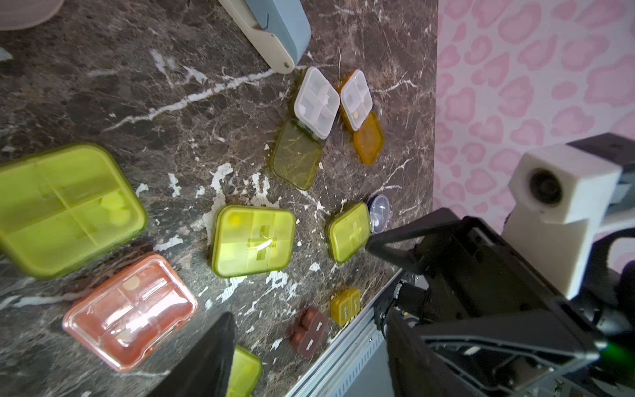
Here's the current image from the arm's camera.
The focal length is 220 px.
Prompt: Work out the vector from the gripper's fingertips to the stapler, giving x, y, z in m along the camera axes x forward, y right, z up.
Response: 0.119, -0.037, 0.201

